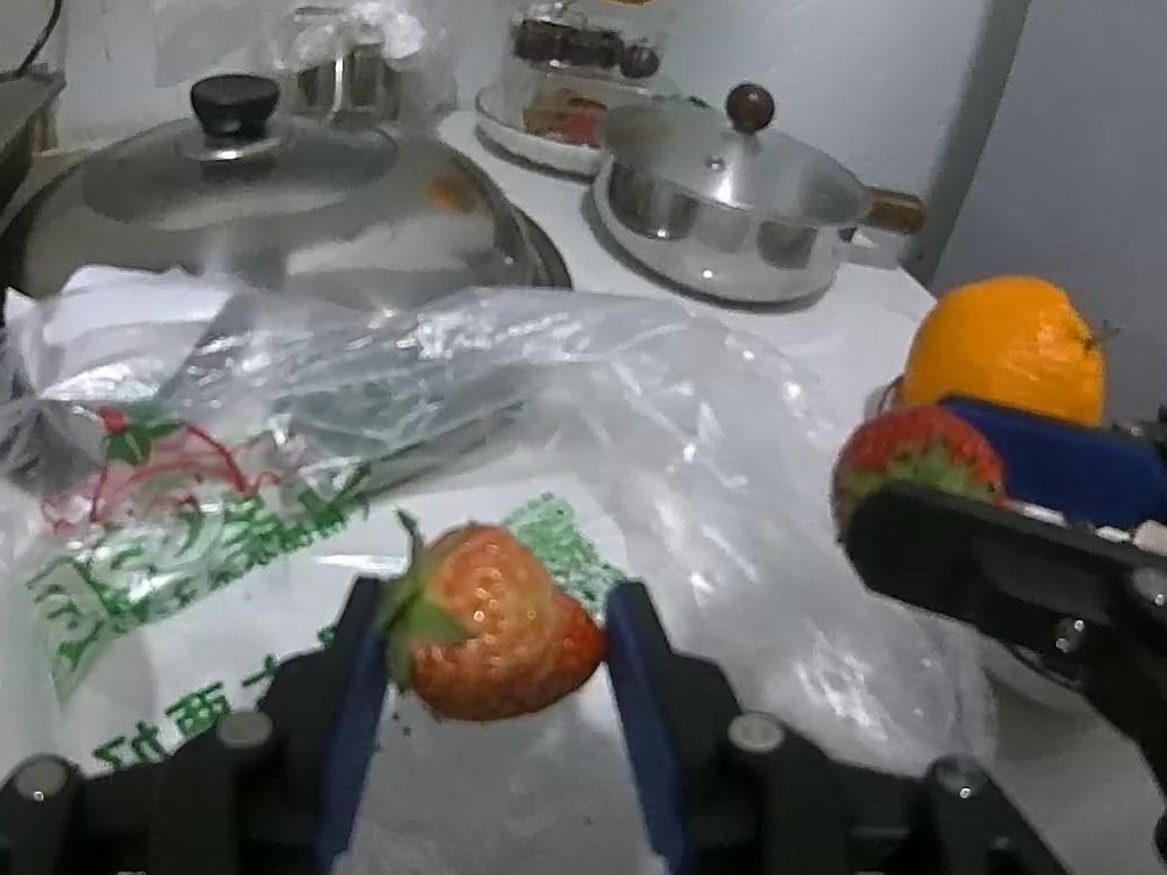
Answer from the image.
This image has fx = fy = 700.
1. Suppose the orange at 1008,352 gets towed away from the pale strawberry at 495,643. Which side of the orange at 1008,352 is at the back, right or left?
left
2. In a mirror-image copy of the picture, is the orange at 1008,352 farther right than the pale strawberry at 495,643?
no
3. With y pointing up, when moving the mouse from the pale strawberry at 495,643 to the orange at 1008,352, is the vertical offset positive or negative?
positive
